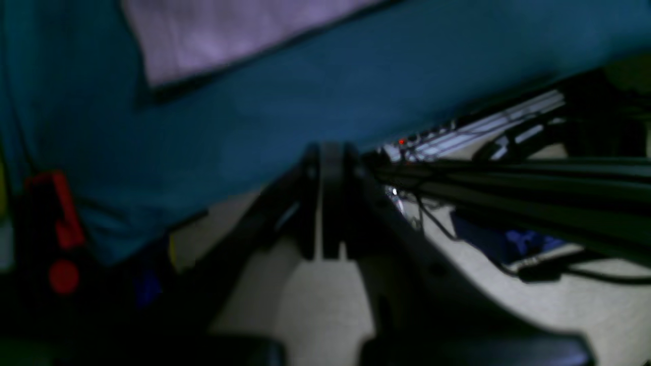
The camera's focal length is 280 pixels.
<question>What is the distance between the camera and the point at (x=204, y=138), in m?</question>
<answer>approximately 0.205 metres</answer>
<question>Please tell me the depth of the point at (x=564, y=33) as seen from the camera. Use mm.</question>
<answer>approximately 204 millimetres</answer>
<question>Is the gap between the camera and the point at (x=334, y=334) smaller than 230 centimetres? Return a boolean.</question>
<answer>true</answer>
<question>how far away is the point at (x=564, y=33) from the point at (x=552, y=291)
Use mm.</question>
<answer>approximately 1087 millimetres</answer>
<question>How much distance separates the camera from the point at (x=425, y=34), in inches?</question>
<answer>approximately 7.9 inches</answer>
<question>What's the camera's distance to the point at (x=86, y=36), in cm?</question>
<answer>approximately 19.1 centimetres</answer>
